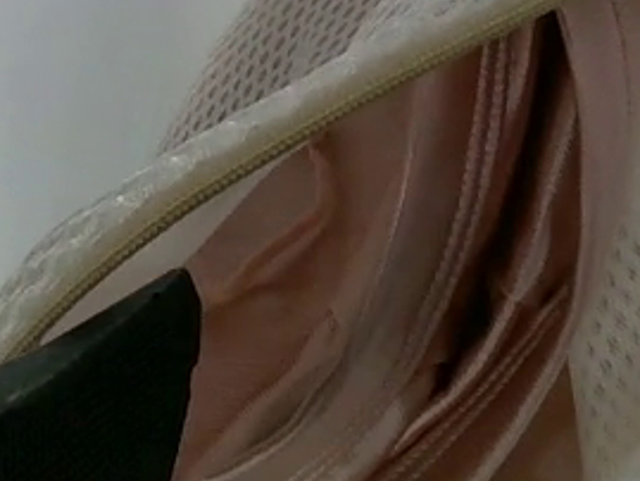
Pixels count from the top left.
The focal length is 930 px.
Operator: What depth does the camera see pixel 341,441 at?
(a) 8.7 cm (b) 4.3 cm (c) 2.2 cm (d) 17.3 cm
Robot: d
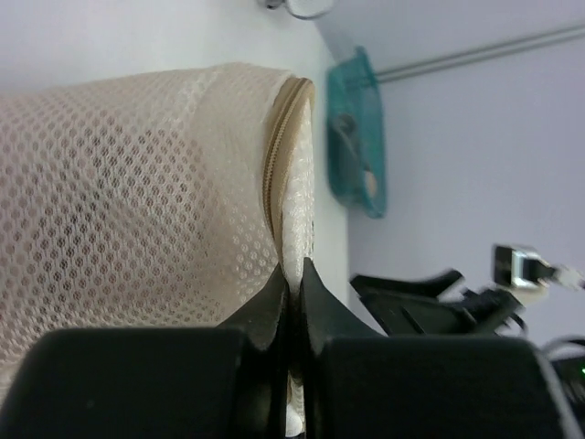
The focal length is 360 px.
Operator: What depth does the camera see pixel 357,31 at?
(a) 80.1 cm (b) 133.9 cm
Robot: a
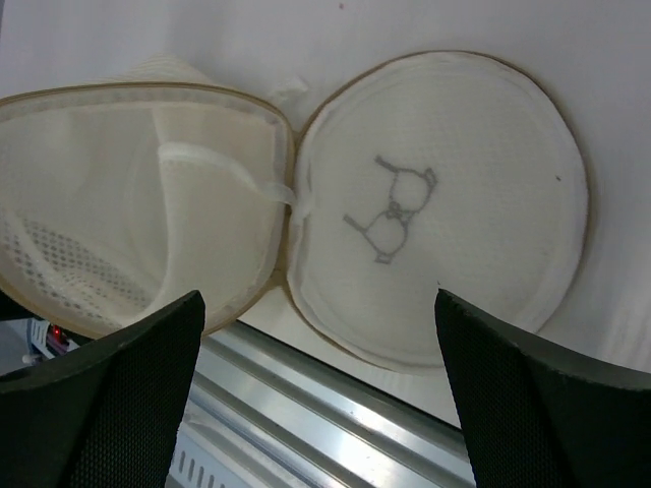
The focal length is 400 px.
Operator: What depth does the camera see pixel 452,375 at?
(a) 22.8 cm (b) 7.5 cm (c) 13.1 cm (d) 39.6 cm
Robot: c
